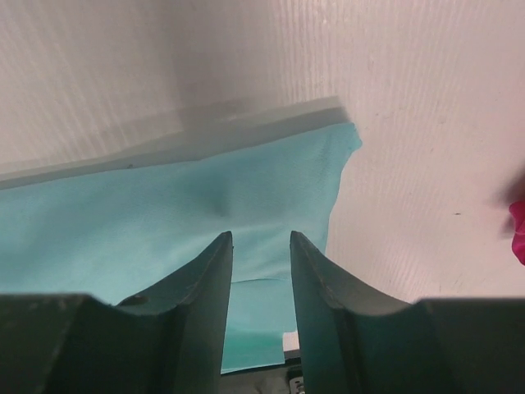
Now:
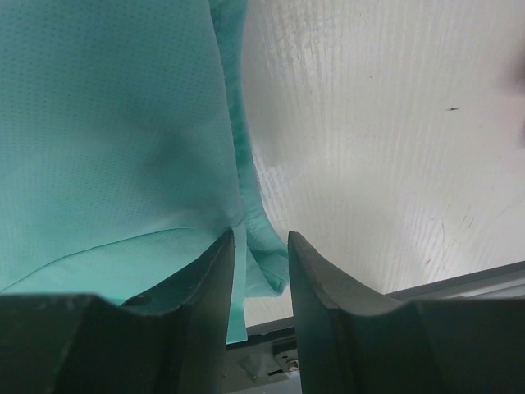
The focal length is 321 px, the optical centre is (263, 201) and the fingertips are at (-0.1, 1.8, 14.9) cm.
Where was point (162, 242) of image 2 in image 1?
[258, 287]
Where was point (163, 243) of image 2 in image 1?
[258, 287]
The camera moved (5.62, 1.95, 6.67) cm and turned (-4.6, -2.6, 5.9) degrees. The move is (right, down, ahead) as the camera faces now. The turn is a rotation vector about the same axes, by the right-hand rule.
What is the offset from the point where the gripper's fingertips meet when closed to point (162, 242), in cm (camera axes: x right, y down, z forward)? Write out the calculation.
Same point in image 1: (258, 287)
Lens distortion: small
With the camera's turn undone = (258, 287) rotated by (4.6, 2.6, -5.9) degrees = (280, 259)
Shift in x = 280 - 162 = 118 px
Pixels from centre = 280 - 263 = 17 px
Depth = (focal length * move right - pixels from centre * move ahead) / shift = (321 * 5.62 - 17 * 6.67) / 118 = (1804.02 - 113.39) / 118 = 1690.63 / 118 = 14.3 cm
Right of the camera = (x - centre x) * depth / focal length = (162 - 263) * 14.3 / 321 = -4.5 cm
Down from the camera = (y - centre y) * depth / focal length = (242 - 201) * 14.3 / 321 = 1.8 cm
Offset = (right, down, depth) - fingertips = (-4.5, 1.8, 14.3) - (-0.1, 1.8, 14.9) = (-4.4, 0.0, -0.6) cm
Between the fingers? maybe
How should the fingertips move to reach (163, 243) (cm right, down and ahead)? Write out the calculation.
Same point in image 1: (258, 287)
Lens distortion: small
With the camera's turn undone = (258, 287) rotated by (4.6, 2.6, -5.9) degrees = (280, 259)
Shift in x = 280 - 163 = 117 px
Pixels from centre = 280 - 263 = 17 px
Depth = (focal length * move right - pixels from centre * move ahead) / shift = (321 * 5.62 - 17 * 6.67) / 117 = (1804.02 - 113.39) / 117 = 1690.63 / 117 = 14.4 cm
Right of the camera = (x - centre x) * depth / focal length = (163 - 263) * 14.4 / 321 = -4.5 cm
Down from the camera = (y - centre y) * depth / focal length = (243 - 201) * 14.4 / 321 = 1.9 cm
Offset = (right, down, depth) - fingertips = (-4.5, 1.9, 14.4) - (-0.1, 1.8, 14.9) = (-4.4, 0.1, -0.5) cm
Between the fingers? maybe
